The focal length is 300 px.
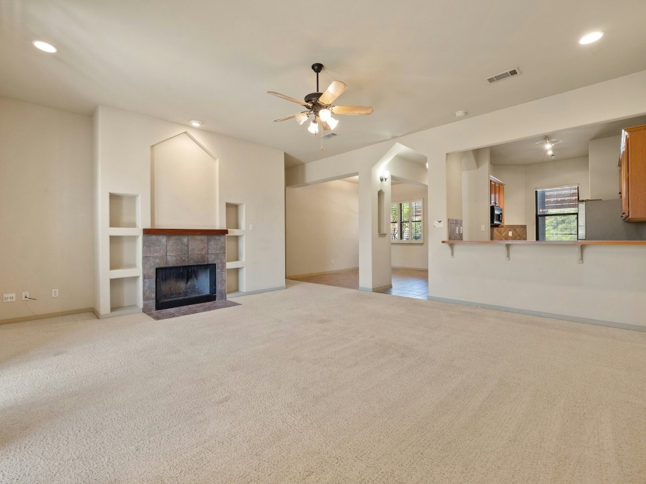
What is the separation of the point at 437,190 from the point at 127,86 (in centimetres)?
473

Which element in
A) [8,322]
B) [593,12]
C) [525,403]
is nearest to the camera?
[525,403]

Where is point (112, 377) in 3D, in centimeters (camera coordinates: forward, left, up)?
(240, 169, -109)

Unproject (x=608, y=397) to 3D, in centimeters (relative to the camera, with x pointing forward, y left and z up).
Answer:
(207, -193, -105)

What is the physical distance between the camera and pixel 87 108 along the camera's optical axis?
14.4 ft

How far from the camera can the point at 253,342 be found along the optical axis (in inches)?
126

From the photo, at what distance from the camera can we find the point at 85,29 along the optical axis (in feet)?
8.86

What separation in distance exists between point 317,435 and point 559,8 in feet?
12.1

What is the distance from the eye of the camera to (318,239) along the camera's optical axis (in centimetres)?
926

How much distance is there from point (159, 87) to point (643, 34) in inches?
201

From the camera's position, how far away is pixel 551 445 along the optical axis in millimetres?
1586

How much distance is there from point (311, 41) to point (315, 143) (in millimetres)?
3143

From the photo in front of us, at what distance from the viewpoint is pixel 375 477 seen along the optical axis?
1.37 m

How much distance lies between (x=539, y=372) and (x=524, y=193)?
7.12 metres

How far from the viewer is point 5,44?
2908mm

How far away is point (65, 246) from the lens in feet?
14.8

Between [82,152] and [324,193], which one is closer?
[82,152]

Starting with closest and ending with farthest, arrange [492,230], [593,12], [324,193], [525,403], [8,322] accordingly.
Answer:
[525,403] < [593,12] < [8,322] < [492,230] < [324,193]

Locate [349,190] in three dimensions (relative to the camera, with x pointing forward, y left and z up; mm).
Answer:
(10392, -911, 1792)

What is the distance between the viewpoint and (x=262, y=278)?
625cm

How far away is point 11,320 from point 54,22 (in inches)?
150

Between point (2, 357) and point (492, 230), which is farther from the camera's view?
point (492, 230)

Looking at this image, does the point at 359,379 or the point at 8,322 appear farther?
the point at 8,322
